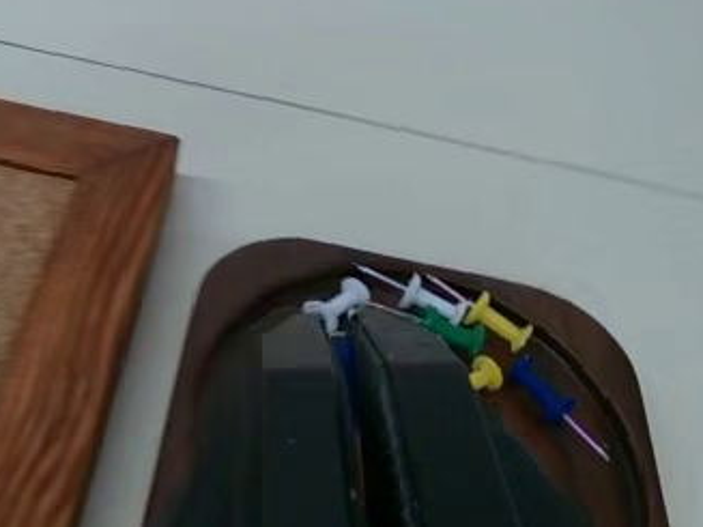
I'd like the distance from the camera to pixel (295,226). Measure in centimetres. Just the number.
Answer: 20.0
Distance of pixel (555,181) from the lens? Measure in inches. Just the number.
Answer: 9.5
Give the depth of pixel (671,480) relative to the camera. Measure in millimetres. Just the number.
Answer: 185
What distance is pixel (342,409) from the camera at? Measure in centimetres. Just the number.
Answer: 7.2
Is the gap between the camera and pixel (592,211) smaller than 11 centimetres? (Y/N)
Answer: N
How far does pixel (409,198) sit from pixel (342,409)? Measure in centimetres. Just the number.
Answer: 15.1
